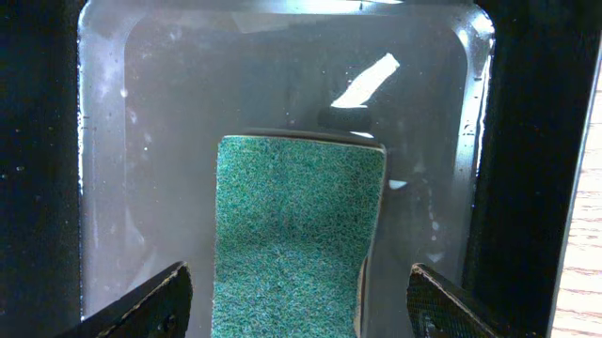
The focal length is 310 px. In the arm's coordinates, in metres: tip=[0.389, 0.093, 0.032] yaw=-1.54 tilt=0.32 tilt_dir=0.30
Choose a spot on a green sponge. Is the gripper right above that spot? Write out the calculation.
Green sponge: at (296, 216)
Spot straight below the gripper: (300, 266)
Gap right in the image: about 0.000 m
Gap up in the image: about 0.017 m
Image right, in the arm's axes = (cos(yaw), sin(yaw)) = (cos(-1.54), sin(-1.54)) = (0.031, -1.000)
Image up, in the arm's axes = (-sin(yaw), cos(yaw)) = (1.000, 0.031)
Move = gap right * image right + gap up * image up = 0.000 * (0.031, -1.000) + 0.017 * (1.000, 0.031) = (0.017, 0.001) m
Target = tip + move = (0.389, 0.093) + (0.017, 0.001) = (0.406, 0.094) m
Distance to move = sqrt(0.017^2 + 0.001^2) = 0.017 m
Lined up (within 0.02 m)? 0.017 < 0.02, so yes
